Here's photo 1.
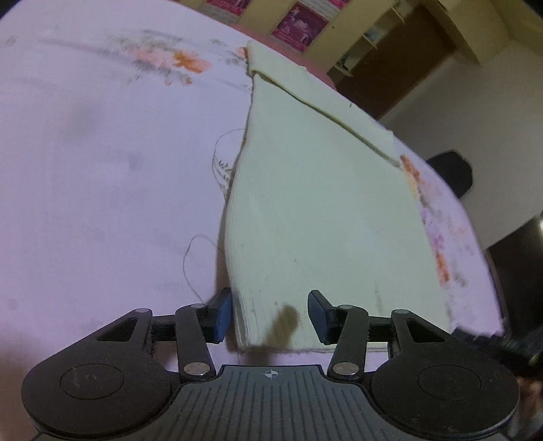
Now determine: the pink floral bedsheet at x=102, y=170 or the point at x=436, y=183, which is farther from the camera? The point at x=436, y=183.
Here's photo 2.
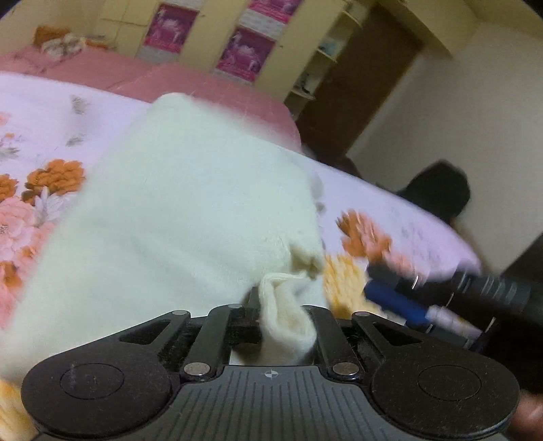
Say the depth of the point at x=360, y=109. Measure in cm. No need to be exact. About 263 cm.
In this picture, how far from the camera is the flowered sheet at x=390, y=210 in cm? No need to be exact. About 40 cm.
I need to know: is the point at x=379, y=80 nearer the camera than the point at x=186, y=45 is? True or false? False.
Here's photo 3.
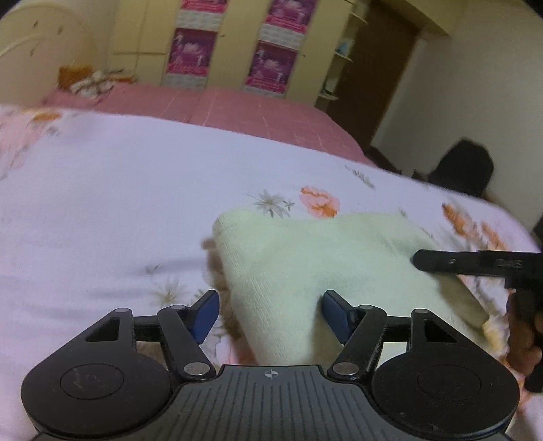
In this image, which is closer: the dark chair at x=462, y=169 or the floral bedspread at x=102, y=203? The floral bedspread.
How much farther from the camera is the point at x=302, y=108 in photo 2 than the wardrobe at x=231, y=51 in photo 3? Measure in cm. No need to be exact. 84 cm.
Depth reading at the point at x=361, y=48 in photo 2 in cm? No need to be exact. About 205 cm.
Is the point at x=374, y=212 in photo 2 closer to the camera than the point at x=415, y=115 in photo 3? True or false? True.
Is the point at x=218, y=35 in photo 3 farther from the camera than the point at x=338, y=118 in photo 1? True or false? True.
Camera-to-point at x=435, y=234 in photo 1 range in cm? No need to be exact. About 38 cm.
